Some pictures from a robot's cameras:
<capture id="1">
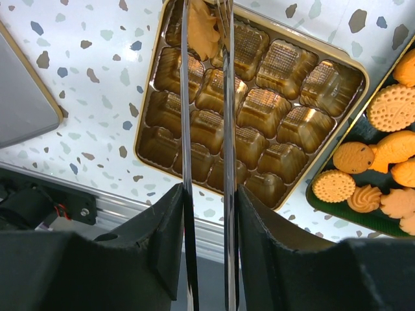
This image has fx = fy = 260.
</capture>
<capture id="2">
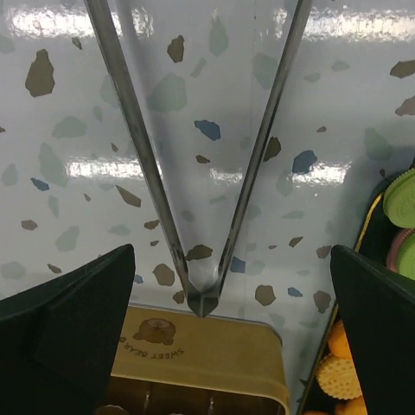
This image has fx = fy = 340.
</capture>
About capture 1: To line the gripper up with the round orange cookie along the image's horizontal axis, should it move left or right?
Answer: right
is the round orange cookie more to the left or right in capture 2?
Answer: right
